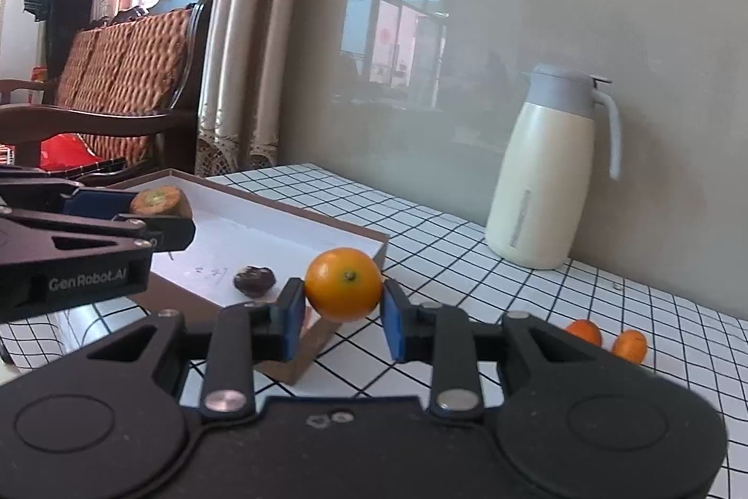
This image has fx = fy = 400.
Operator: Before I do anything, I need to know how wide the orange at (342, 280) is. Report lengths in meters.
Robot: From the image, the width of the orange at (342, 280) is estimated at 0.027 meters.
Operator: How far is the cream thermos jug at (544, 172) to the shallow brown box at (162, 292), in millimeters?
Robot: Between the cream thermos jug at (544, 172) and the shallow brown box at (162, 292), the distance is 453 millimeters.
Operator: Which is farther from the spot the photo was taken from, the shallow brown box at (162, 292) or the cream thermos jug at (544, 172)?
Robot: Of the shallow brown box at (162, 292) and the cream thermos jug at (544, 172), the more distant from the viewpoint is the cream thermos jug.
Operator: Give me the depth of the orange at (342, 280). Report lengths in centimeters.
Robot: From the lens, the orange at (342, 280) is about 13.4 centimeters away.
